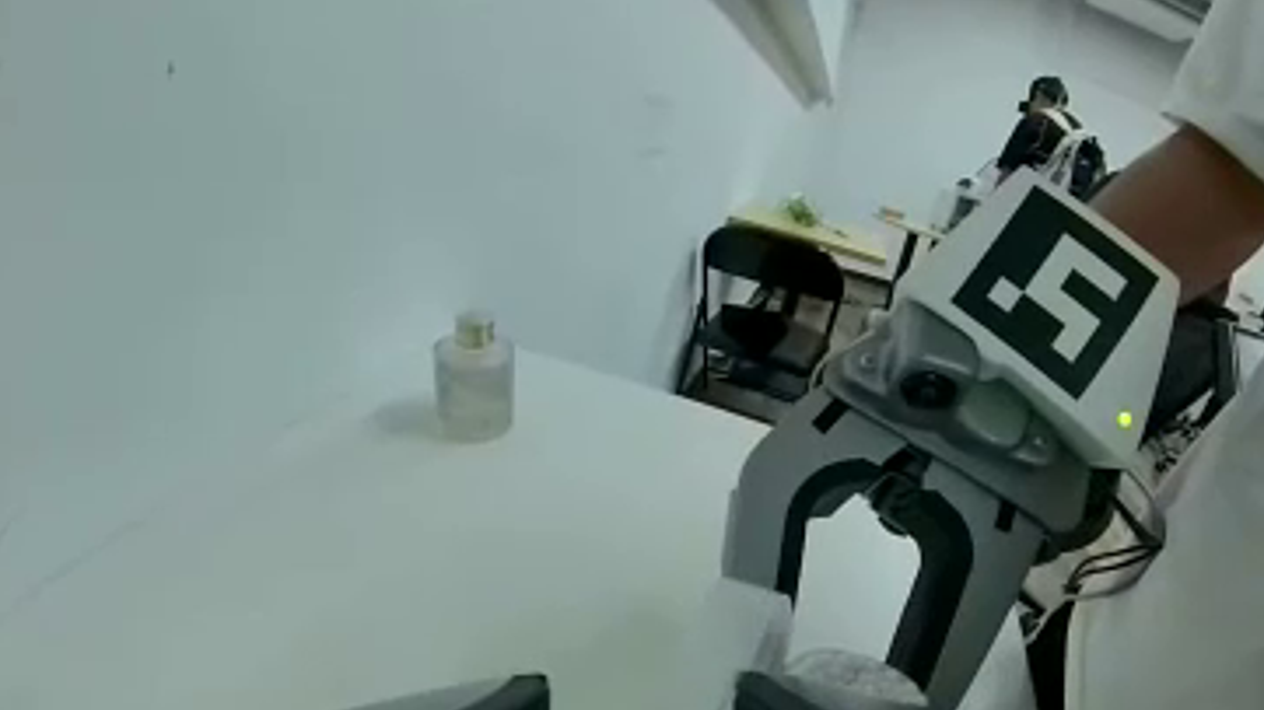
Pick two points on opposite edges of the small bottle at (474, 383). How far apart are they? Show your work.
Real span ≈ 10.3 cm
Edge pixels: (474, 313), (474, 438)
Span in pixels = 438 - 313 = 125 px
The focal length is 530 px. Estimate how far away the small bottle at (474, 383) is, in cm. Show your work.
Depth = focal length × real span / span in pixels = 530 × 10.3 / 125 = 43.7 cm
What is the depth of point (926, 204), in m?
3.354
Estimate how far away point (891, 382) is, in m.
0.159
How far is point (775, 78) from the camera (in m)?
1.955
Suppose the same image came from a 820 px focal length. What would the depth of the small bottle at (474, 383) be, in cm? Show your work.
Depth = focal length × real span / span in pixels = 820 × 10.3 / 125 = 67.6 cm
